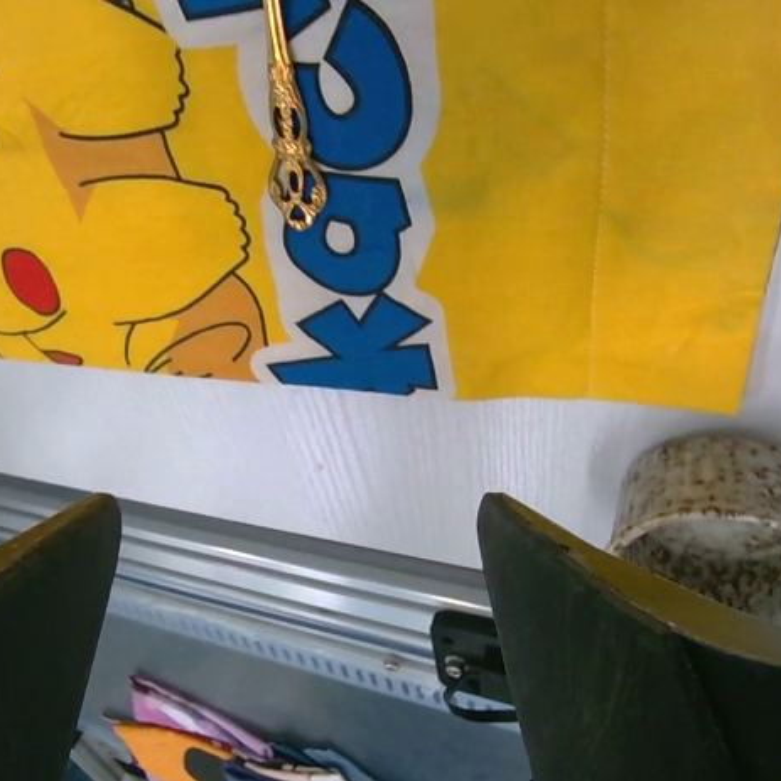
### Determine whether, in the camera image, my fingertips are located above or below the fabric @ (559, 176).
Below.

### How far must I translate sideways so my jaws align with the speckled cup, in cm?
Right by 12.6 centimeters.

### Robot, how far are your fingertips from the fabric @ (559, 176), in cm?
11.6 centimeters.

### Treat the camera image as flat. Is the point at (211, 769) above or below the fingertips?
Below.

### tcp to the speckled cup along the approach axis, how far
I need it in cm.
1.9 centimeters.

